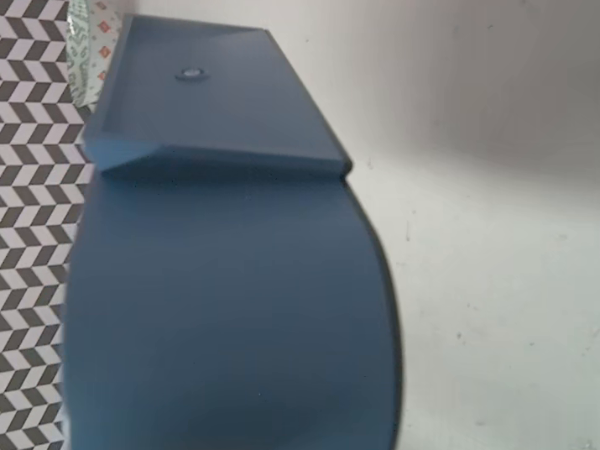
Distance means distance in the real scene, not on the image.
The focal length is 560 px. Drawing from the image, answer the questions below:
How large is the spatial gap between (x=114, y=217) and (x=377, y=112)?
19.3 cm

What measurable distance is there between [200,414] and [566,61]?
164 mm

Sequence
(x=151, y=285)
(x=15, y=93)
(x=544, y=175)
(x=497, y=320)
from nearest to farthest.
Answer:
(x=151, y=285) < (x=544, y=175) < (x=497, y=320) < (x=15, y=93)

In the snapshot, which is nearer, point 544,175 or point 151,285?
point 151,285

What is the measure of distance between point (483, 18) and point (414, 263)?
91 mm

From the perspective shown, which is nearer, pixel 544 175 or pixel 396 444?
pixel 396 444

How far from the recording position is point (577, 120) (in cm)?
18.9

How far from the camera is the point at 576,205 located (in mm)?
192

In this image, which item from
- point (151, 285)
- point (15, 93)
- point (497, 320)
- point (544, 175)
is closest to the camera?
point (151, 285)

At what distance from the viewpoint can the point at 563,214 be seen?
19.6cm

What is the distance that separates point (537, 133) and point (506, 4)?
4.2 cm

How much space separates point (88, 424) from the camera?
6.7 centimetres

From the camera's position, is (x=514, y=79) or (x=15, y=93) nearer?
(x=514, y=79)

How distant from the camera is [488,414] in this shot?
0.23 metres

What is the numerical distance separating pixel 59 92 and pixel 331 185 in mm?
643

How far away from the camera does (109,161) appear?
78mm

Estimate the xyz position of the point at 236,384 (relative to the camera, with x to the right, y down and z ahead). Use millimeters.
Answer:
(-8, 18, 72)

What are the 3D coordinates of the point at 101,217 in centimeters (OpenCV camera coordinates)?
(-2.7, -0.1, 7.4)

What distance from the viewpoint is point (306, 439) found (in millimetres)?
76

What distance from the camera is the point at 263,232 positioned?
0.08m

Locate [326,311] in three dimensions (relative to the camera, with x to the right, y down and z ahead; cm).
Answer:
(0.3, 1.0, 7.6)

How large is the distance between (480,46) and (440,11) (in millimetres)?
22

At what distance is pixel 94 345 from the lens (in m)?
0.07
